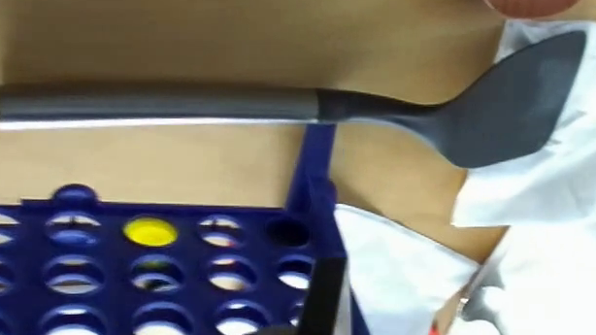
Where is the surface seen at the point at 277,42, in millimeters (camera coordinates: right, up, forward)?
(-10, 69, 402)

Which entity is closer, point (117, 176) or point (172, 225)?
point (172, 225)

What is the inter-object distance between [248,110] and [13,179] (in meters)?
0.133

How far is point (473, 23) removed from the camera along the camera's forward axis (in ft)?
1.374

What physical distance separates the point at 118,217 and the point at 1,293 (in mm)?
70

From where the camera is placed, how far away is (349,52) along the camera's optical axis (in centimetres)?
41.5

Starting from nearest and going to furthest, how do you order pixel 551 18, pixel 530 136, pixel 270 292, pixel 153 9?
pixel 270 292 < pixel 153 9 < pixel 551 18 < pixel 530 136

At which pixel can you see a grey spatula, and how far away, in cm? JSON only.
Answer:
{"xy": [512, 105], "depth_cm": 43.4}

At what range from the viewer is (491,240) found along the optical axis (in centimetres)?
53.4

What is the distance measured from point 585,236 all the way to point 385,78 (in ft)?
0.715

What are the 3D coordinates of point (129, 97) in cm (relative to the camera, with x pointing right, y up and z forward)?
(-8.6, 3.6, 39.1)

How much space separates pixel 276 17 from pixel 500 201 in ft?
0.721

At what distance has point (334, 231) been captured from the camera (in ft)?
1.304

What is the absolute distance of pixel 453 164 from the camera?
1.426ft

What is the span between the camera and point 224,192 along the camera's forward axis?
1.491 feet

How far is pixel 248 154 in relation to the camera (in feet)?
1.449

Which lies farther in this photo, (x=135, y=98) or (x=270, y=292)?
(x=135, y=98)

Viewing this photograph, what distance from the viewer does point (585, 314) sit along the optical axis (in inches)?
22.68
